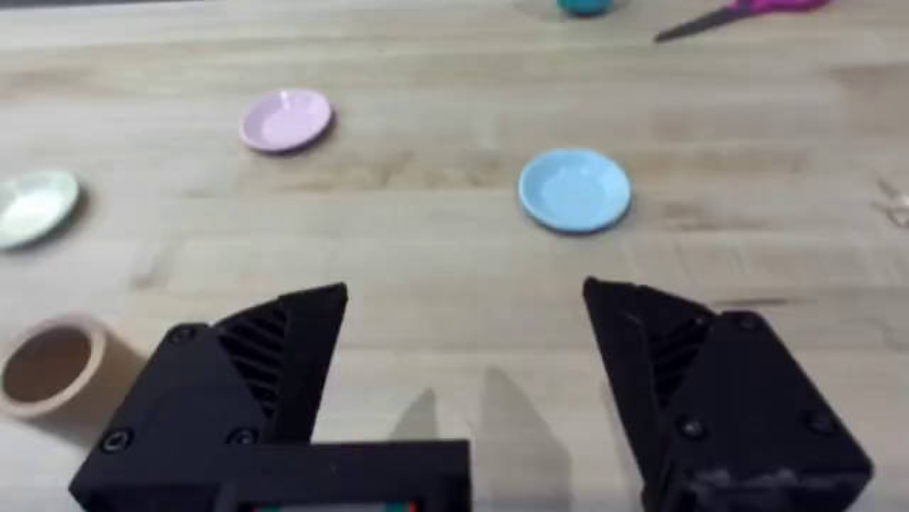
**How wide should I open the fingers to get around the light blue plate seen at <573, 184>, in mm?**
about 79 mm

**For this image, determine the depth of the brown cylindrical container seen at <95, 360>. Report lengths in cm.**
about 27.0 cm

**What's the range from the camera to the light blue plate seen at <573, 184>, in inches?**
about 15.2 in

